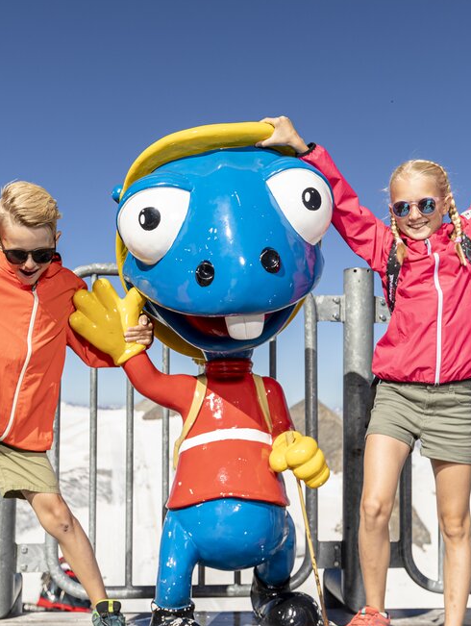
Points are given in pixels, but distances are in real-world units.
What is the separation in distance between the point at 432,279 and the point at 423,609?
5.56ft

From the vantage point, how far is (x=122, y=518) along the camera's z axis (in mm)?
9740

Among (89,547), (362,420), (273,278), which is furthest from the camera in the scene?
(362,420)

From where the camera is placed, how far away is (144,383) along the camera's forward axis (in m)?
2.73

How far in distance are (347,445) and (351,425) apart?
3.5 inches

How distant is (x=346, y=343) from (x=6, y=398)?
1.56 m

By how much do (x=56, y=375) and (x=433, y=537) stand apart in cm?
984

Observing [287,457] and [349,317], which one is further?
[349,317]

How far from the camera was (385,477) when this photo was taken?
8.87ft

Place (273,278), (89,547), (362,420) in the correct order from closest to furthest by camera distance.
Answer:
1. (273,278)
2. (89,547)
3. (362,420)

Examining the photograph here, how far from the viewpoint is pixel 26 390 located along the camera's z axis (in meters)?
2.78

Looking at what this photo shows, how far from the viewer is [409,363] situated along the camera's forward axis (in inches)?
107

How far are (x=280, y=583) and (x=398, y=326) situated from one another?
1016mm

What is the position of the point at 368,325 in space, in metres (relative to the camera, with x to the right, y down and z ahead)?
(0.59, 0.06, 3.62)

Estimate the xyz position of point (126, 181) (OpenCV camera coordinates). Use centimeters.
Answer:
(-36, -43, 269)

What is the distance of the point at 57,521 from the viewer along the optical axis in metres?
2.77

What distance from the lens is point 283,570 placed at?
2.89m

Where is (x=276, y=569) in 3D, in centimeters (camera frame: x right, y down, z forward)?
(15, 91, 289)

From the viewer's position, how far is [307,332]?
11.7ft

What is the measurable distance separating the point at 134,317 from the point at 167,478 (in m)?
1.04

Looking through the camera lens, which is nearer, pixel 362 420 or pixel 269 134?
pixel 269 134

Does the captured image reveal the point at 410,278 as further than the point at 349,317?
No

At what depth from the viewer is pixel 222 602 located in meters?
8.57
